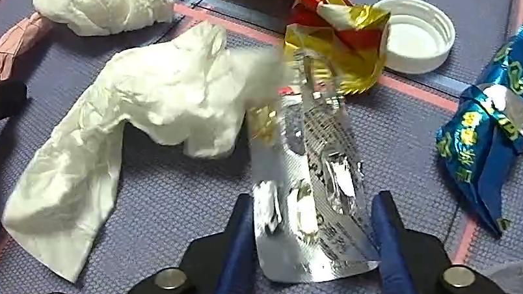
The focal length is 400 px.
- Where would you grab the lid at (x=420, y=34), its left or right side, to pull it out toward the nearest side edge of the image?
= right
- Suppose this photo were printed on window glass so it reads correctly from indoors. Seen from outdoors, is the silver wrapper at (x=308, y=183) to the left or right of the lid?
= right
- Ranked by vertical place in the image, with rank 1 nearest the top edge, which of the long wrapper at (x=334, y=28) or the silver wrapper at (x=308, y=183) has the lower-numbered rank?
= the long wrapper
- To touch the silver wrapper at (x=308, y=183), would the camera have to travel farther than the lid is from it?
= no
